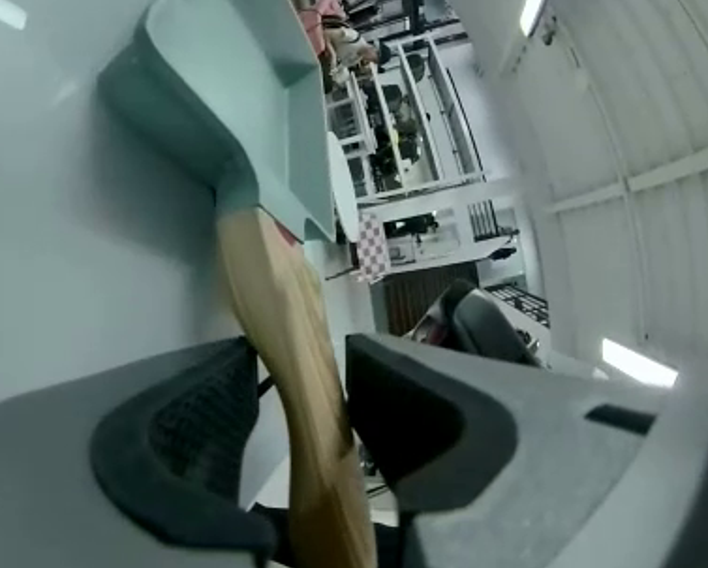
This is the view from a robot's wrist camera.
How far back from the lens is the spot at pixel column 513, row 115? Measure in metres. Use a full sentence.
Seen from the camera, the spot at pixel column 513, row 115 lies at a depth of 3.10 meters.
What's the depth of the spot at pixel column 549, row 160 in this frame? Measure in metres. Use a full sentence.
The camera sees the spot at pixel column 549, row 160 at a depth of 2.92 meters.
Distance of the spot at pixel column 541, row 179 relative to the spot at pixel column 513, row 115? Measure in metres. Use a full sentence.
The distance from the spot at pixel column 513, row 115 to the spot at pixel column 541, row 179 is 0.90 meters.
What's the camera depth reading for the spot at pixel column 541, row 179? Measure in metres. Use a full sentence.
The spot at pixel column 541, row 179 lies at roughly 3.14 meters from the camera.
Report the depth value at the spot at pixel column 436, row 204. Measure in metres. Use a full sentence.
From where the picture was taken, the spot at pixel column 436, row 204 is about 3.55 meters away.
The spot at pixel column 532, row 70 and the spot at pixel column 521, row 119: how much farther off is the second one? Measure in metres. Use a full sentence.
The front-to-back separation from the spot at pixel column 532, row 70 back to the spot at pixel column 521, row 119 is 0.63 meters.
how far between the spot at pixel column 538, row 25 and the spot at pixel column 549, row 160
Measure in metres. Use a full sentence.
Taking depth into account, the spot at pixel column 538, row 25 and the spot at pixel column 549, row 160 are 1.59 meters apart.
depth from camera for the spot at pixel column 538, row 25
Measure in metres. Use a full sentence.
The camera sees the spot at pixel column 538, row 25 at a depth of 1.68 meters.
